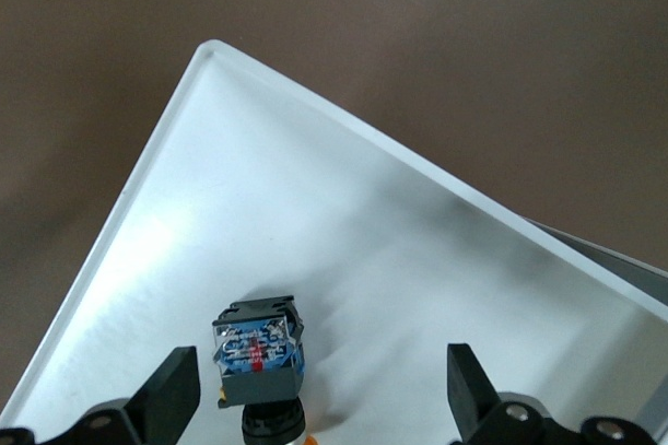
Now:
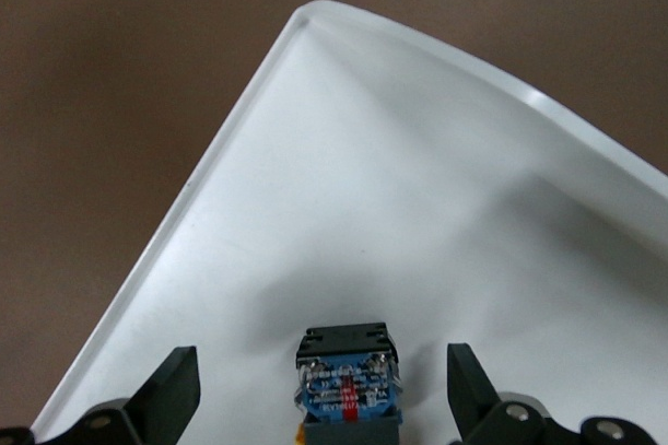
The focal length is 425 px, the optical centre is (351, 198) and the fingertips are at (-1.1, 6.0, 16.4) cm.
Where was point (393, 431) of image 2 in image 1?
[291, 378]
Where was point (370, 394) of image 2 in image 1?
[270, 350]
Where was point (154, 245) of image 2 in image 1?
[102, 240]
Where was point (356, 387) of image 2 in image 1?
[260, 346]
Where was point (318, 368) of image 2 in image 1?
[230, 332]
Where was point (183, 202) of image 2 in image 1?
[122, 206]
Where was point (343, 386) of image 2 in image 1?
[250, 345]
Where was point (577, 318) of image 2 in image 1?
[447, 284]
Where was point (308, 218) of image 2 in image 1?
[226, 212]
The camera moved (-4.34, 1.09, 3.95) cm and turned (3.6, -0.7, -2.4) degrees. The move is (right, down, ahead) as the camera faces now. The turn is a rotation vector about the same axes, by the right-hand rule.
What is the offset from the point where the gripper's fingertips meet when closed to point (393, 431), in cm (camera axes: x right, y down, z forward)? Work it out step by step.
Same point in image 1: (291, 378)
Lens distortion: small
Corrected for the turn = (291, 378) rotated by (-3.6, 0.7, 2.4) degrees = (286, 407)
Parallax in x = 286 - 393 = -107 px
Pixels from centre = 286 - 351 = -65 px
Depth = (focal length * move right - pixels from centre * move ahead) / parallax = (425 * (-4.34) - (-65) * 3.95) / (-107) = (-1844.5 - (-256.75)) / (-107) = -1587.75 / (-107) = 14.8 cm
Right of the camera = (x - centre x) * depth / focal length = (393 - 351) * 14.8 / 425 = 1.5 cm
Down from the camera = (y - centre y) * depth / focal length = (431 - 198) * 14.8 / 425 = 8.1 cm
Offset = (right, down, depth) - fingertips = (1.5, 8.1, 14.8) - (-1.1, 6.0, 16.4) = (2.6, 2.1, -1.6) cm
Would closing now pinch that exact spot? no
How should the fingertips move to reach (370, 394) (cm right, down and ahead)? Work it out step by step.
Same point in image 1: (270, 350)
Lens distortion: small
Corrected for the turn = (270, 350) rotated by (-3.6, 0.7, 2.4) degrees = (266, 377)
Parallax in x = 266 - 370 = -104 px
Pixels from centre = 266 - 351 = -85 px
Depth = (focal length * move right - pixels from centre * move ahead) / parallax = (425 * (-4.34) - (-85) * 3.95) / (-104) = (-1844.5 - (-335.75)) / (-104) = -1508.75 / (-104) = 14.5 cm
Right of the camera = (x - centre x) * depth / focal length = (370 - 351) * 14.5 / 425 = 0.6 cm
Down from the camera = (y - centre y) * depth / focal length = (394 - 198) * 14.5 / 425 = 6.7 cm
Offset = (right, down, depth) - fingertips = (0.6, 6.7, 14.5) - (-1.1, 6.0, 16.4) = (1.7, 0.7, -1.9) cm
Would closing now pinch that exact spot? yes
